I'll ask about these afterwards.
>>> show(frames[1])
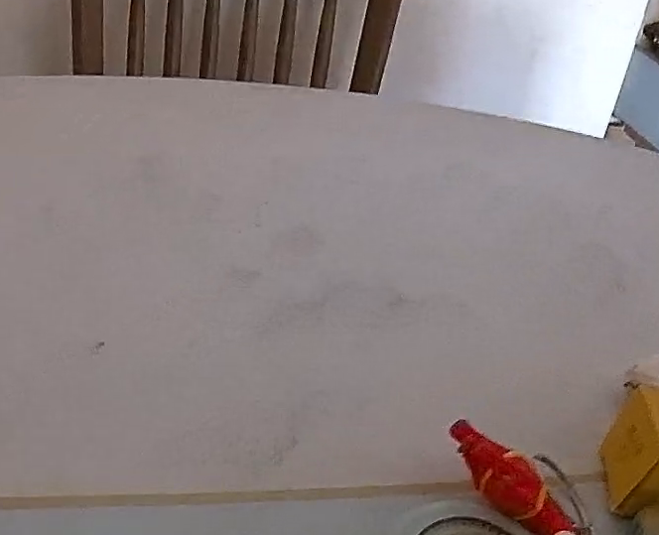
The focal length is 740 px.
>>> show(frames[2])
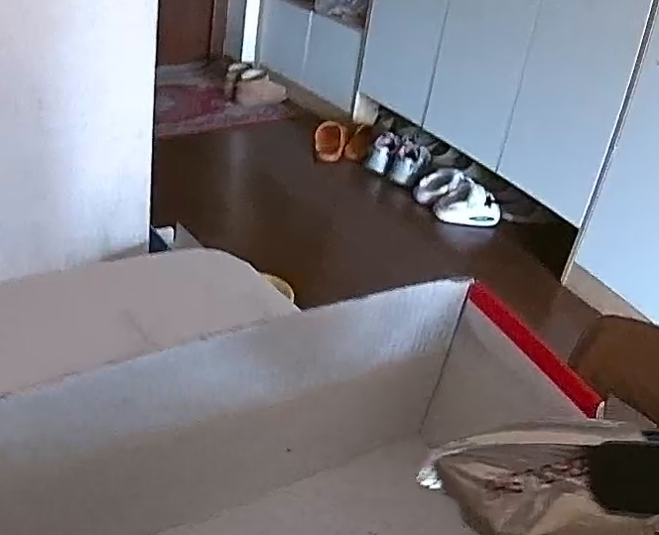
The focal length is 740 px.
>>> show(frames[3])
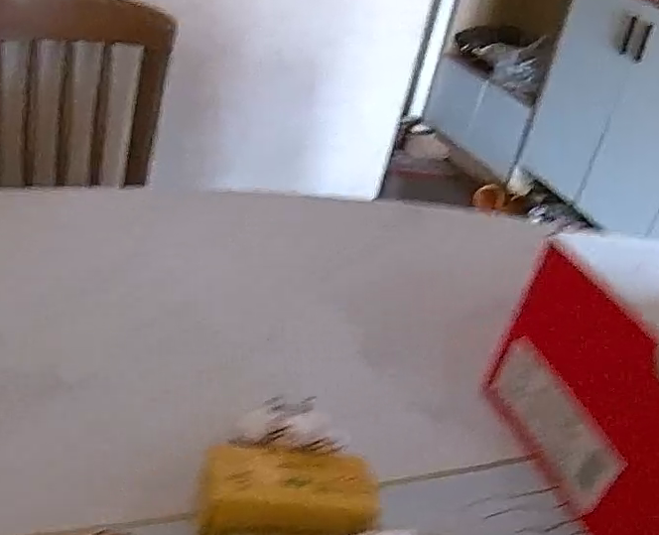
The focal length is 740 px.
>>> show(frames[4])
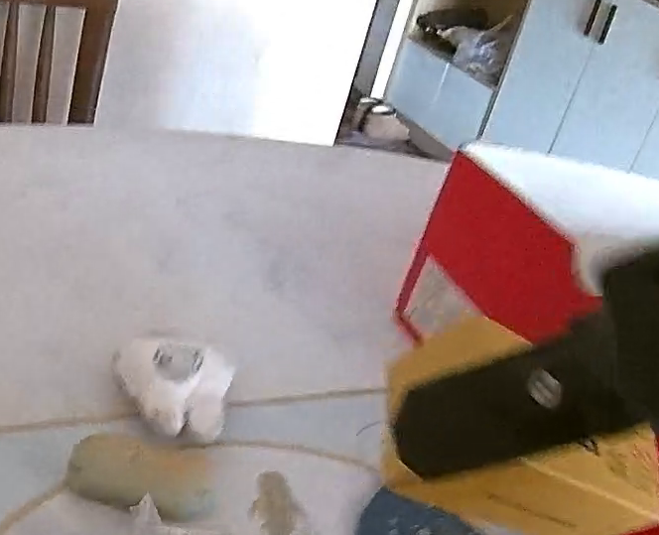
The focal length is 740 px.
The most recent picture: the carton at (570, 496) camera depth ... 15.7 cm
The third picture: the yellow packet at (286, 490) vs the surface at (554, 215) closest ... the yellow packet at (286, 490)
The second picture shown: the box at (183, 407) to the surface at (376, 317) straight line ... 9.8 cm
